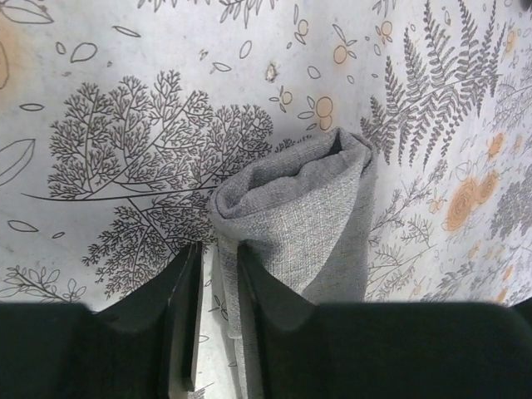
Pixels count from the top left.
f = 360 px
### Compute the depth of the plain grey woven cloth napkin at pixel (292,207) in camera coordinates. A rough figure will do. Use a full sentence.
The distance from the camera to the plain grey woven cloth napkin at pixel (292,207) is 13 centimetres.

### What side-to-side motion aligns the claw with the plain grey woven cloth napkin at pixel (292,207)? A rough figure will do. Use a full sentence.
Compared with the fingertips, the plain grey woven cloth napkin at pixel (292,207) sits off to the side by 3 centimetres right.

